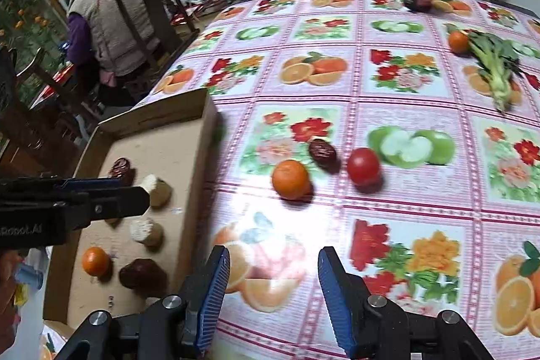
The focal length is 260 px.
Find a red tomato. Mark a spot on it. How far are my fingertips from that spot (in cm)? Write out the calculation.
Where the fingertips would meet: pixel (273, 257), depth ≈ 12.9 cm
Red tomato: pixel (364, 165), depth ≈ 19.4 cm
Ahead = object depth - fingertip depth = 19.4 - 12.9 = 6.5 cm
Right of the fingertips ≈ 7.1 cm
Down from the fingertips ≈ -5.2 cm
Distance = sqrt(ahead^2 + right^2 + down^2) = sqrt(6.5^2 + 7.1^2 + (-5.2)^2) = 10.9 cm
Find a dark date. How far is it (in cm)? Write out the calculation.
Position in the image: (321, 152)
Edge pixels: (311, 141), (334, 165)
Apparent span = sqrt((334 - 311)^2 + (165 - 141)^2) = 33 px
Actual span ≈ 3.0 cm
Depth = focal length * actual span / apparent span = 260 * 3.0 / 33 = 23.6 cm
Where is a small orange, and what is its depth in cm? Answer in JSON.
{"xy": [96, 260], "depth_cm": 22.1}
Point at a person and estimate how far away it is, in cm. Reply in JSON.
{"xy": [105, 24], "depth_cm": 86.5}
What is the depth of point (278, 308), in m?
0.18
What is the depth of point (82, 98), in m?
1.25
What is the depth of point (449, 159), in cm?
19.3
